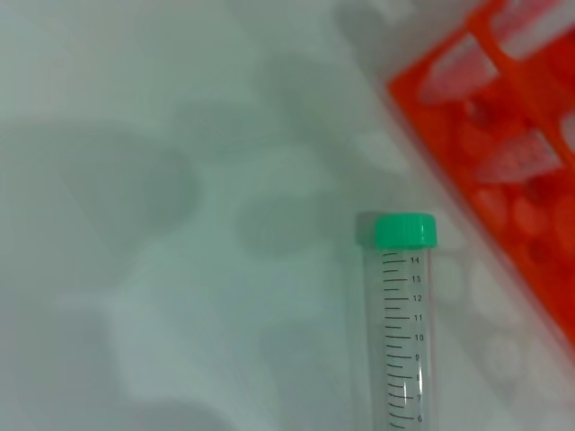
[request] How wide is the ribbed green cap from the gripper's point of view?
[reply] 0.4 inches
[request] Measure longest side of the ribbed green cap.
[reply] 0.7 inches
